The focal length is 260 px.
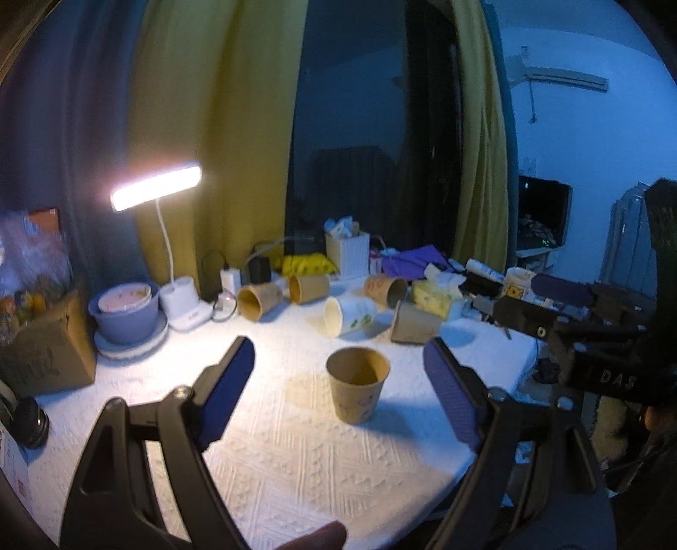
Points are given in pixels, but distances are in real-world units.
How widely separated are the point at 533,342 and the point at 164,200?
30.50 inches

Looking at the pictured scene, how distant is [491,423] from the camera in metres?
0.06

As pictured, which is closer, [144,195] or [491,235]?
[144,195]

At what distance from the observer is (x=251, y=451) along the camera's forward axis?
0.766ft

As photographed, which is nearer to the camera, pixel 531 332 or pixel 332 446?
pixel 531 332

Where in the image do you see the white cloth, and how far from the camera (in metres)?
(271,456), 0.231 metres

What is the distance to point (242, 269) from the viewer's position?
0.58 m

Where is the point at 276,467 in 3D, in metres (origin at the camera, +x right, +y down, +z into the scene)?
(-0.067, 0.206, 0.218)

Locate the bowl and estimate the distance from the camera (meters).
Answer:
(125, 313), 0.321 meters

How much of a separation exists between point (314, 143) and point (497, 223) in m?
0.93

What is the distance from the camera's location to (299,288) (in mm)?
584

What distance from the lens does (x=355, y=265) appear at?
707 millimetres

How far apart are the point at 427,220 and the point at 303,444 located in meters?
1.14

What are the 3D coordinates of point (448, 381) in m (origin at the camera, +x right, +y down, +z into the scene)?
(0.043, 0.041, 0.088)

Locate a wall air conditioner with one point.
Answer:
(558, 78)

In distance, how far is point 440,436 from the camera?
25.5 centimetres

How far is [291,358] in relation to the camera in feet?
1.33

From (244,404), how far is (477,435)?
31.8 centimetres

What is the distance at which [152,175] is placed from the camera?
0.899ft

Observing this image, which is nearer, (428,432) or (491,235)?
(428,432)
